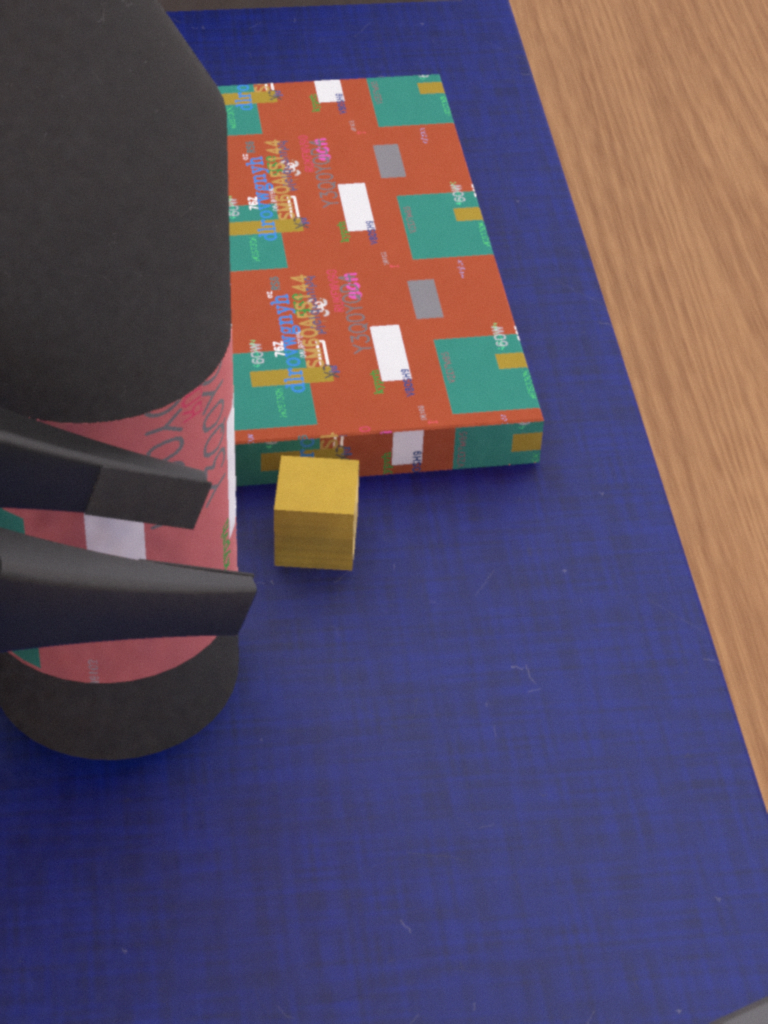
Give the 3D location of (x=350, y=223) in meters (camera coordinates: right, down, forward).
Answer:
(-0.014, -0.124, 0.929)

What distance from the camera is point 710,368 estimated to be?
192.6cm

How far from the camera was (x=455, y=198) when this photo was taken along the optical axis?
945mm

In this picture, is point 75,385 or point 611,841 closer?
point 75,385

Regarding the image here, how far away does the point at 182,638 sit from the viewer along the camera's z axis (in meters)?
0.715

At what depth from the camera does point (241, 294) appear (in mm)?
892

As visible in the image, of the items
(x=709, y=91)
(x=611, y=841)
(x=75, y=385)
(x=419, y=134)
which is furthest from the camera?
(x=709, y=91)

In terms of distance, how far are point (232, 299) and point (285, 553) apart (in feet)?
0.438

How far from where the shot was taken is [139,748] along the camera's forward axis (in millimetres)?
741

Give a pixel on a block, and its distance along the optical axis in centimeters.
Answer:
[316, 513], 79.3 centimeters

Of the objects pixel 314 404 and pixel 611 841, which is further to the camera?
pixel 314 404

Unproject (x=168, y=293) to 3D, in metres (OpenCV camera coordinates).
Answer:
(-0.061, -0.062, 0.615)

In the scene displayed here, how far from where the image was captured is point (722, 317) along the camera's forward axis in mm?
1979

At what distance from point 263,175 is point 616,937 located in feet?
1.326

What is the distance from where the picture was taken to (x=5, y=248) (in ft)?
1.949

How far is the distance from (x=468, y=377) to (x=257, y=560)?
0.117 meters

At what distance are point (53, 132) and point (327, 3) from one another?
743 millimetres

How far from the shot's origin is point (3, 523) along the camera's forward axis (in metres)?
0.676
